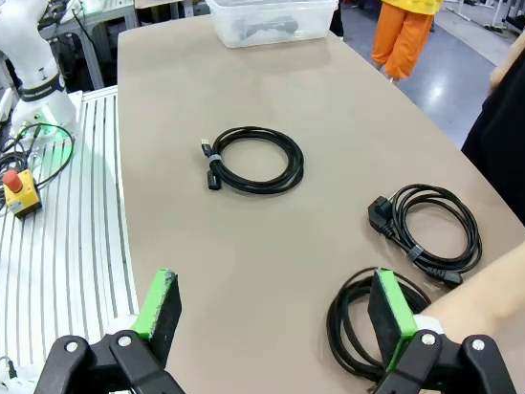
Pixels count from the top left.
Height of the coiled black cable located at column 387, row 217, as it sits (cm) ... 3
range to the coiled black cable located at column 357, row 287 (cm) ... 40
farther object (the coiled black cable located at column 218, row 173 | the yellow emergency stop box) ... yellow emergency stop box
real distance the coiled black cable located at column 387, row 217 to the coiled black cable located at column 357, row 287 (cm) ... 12
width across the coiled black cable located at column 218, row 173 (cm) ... 15
